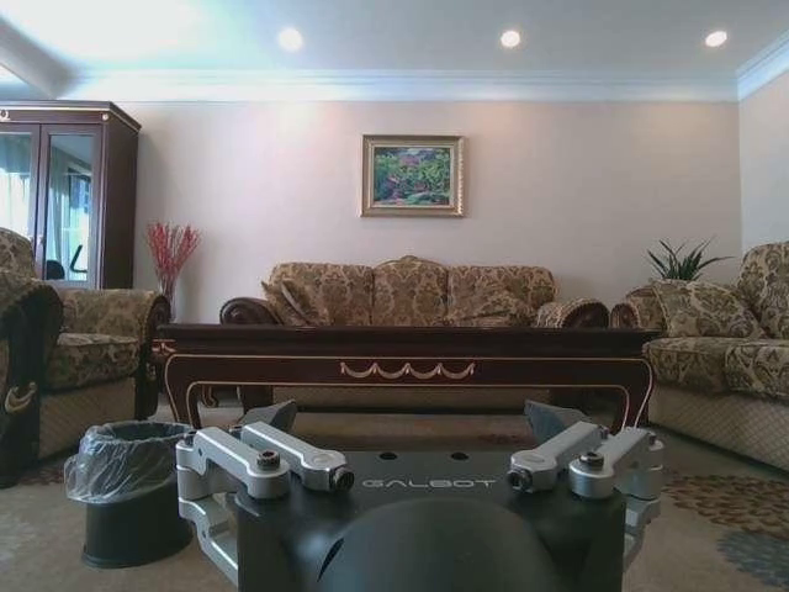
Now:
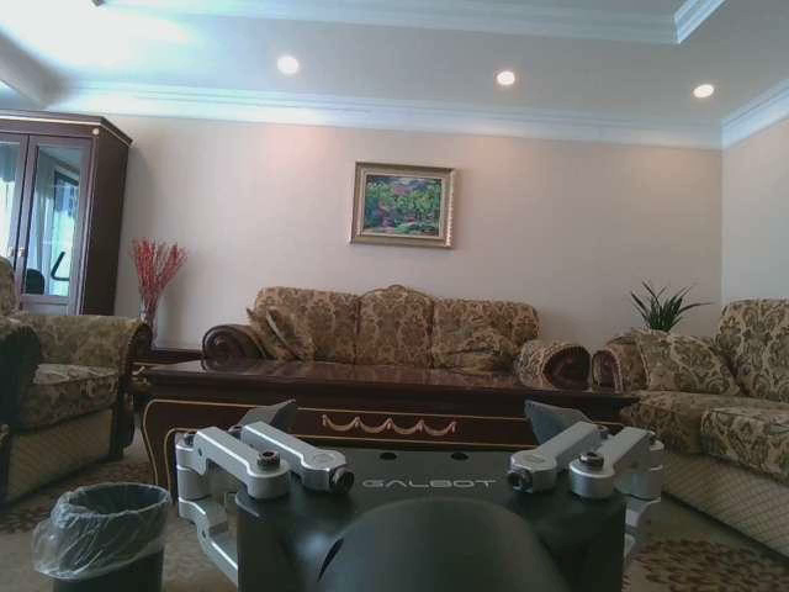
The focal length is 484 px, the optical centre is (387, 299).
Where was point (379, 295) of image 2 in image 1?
[392, 266]
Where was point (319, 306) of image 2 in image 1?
[334, 279]
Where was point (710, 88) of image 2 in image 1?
[723, 35]
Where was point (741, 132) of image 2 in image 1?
[757, 81]
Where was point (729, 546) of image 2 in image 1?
[759, 479]
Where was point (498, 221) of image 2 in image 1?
[509, 187]
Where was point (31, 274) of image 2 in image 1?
[51, 264]
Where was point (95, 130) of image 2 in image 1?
[104, 115]
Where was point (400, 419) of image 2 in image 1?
[419, 364]
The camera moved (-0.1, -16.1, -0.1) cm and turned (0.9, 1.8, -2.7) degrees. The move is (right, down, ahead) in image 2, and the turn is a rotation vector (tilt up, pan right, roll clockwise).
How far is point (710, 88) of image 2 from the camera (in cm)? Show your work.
Match in image 1: (723, 35)
Lens distortion: small
Without the rotation = (723, 35) rotated by (-0.9, -1.8, 2.7) degrees = (710, 65)
Disparity in y = 65 − 88 = -23 px
Pixels from centre = 65 − 299 = -234 px
Depth = (focal length × move down − pixels from centre × move ahead) / disparity = (484 × (-16.1) − (-234) × (-0.1)) / (-23) = (-7792.4 − 23.4) / (-23) = -7815.8 / (-23) = 339.8 cm
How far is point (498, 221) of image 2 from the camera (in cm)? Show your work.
Match in image 1: (509, 187)
Lens distortion: small
Without the rotation = (509, 187) rotated by (-0.9, -1.8, 2.7) degrees = (497, 201)
Disparity in y = 201 − 221 = -20 px
Pixels from centre = 201 − 299 = -98 px
Depth = (focal length × move down − pixels from centre × move ahead) / disparity = (484 × (-16.1) − (-98) × (-0.1)) / (-20) = (-7792.4 − 9.8) / (-20) = -7802.2 / (-20) = 390.1 cm
